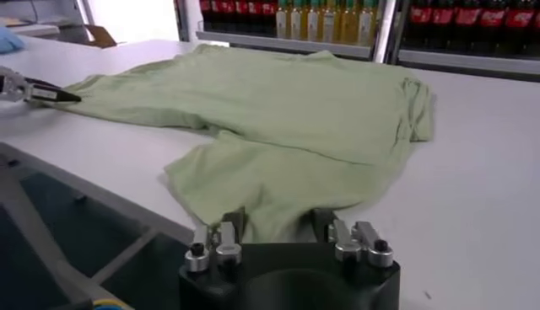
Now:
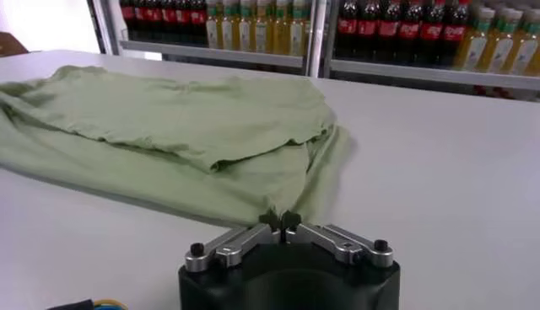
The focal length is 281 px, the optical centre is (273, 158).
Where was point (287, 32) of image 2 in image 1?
[355, 22]
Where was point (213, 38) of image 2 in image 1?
[281, 28]
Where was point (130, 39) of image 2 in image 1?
[205, 30]
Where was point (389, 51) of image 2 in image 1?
[466, 41]
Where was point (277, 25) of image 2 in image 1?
[345, 15]
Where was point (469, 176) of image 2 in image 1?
out of view
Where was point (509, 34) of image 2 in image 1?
out of view
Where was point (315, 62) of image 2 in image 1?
[384, 52]
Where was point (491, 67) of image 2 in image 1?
out of view
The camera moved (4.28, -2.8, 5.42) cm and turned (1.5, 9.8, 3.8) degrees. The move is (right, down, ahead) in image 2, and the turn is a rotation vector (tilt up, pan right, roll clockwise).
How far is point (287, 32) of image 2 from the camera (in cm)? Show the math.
Match in image 1: (355, 22)
Lens distortion: small
With the camera's turn undone = (355, 22) rotated by (-1.5, -9.8, -3.8) degrees = (296, 32)
Shift in x = 296 - 287 = 9 px, too small to triangulate
Estimated depth ≈ 109.6 cm
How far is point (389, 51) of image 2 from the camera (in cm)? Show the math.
Match in image 1: (466, 41)
Lens distortion: small
With the camera's turn undone = (466, 41) rotated by (-1.5, -9.8, -3.8) degrees = (394, 50)
Shift in x = 394 - 389 = 5 px, too small to triangulate
Estimated depth ≈ 102.7 cm
